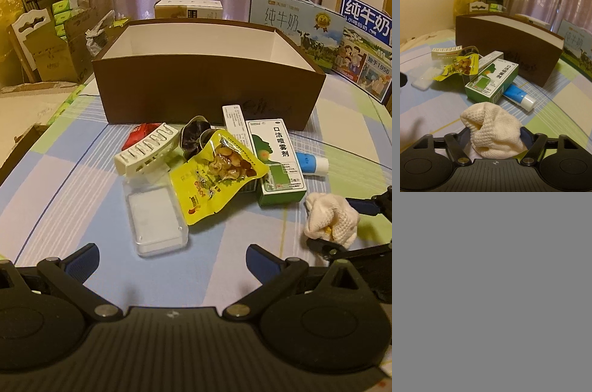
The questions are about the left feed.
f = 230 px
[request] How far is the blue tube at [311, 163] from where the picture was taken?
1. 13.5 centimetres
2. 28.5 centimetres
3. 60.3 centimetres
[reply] 2. 28.5 centimetres
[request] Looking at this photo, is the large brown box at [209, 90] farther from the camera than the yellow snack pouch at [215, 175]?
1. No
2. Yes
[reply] 2. Yes
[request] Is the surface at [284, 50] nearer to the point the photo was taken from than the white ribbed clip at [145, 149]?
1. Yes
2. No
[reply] 2. No
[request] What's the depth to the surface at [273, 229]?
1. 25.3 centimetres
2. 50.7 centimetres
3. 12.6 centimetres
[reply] 1. 25.3 centimetres
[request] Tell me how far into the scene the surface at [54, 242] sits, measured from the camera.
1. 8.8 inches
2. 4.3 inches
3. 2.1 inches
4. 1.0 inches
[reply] 1. 8.8 inches
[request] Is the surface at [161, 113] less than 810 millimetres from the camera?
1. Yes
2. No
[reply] 1. Yes
